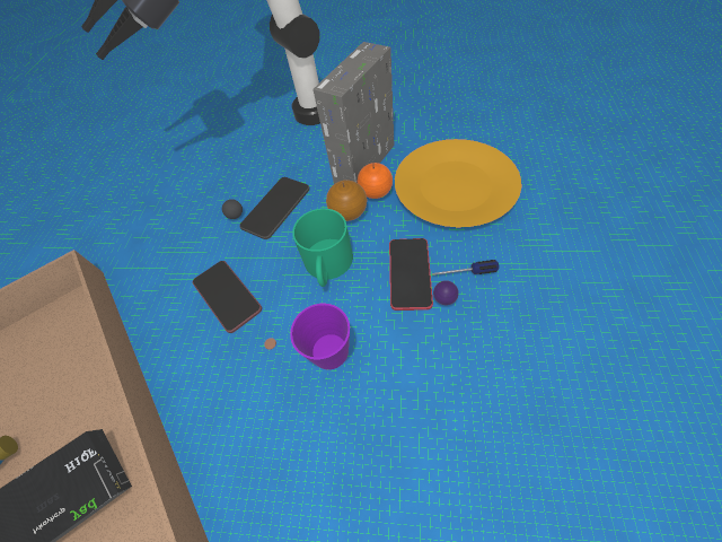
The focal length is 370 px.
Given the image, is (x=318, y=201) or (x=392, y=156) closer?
(x=318, y=201)

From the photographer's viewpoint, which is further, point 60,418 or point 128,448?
point 60,418

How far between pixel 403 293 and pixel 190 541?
1.405 ft

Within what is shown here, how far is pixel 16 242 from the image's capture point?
0.79 meters

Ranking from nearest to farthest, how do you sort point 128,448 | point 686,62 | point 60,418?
1. point 128,448
2. point 60,418
3. point 686,62

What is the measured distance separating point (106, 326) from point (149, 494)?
255 mm

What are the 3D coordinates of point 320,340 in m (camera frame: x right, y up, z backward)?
(-0.064, -0.111, -0.592)

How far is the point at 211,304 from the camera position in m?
0.65

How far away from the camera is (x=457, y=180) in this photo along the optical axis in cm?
75.1

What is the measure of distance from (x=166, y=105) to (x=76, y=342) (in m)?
0.70

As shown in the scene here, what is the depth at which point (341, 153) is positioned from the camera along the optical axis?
696 mm

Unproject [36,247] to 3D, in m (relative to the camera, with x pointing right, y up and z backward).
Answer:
(-0.677, 0.048, -0.776)

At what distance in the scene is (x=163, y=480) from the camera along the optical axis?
456 millimetres

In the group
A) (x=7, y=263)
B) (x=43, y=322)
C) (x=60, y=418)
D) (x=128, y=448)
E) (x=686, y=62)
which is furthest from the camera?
(x=686, y=62)

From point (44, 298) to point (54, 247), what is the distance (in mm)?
147

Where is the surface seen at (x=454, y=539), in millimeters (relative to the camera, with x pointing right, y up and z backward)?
(111, -318, -441)

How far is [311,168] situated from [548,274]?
52.2 cm

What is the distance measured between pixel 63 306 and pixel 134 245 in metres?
0.16

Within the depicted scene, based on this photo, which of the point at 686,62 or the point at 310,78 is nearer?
the point at 310,78

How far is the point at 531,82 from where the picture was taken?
908 millimetres

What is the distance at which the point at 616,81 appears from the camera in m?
0.88

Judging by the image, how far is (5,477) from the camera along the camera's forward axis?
20.84 inches

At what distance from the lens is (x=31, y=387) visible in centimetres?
60.0
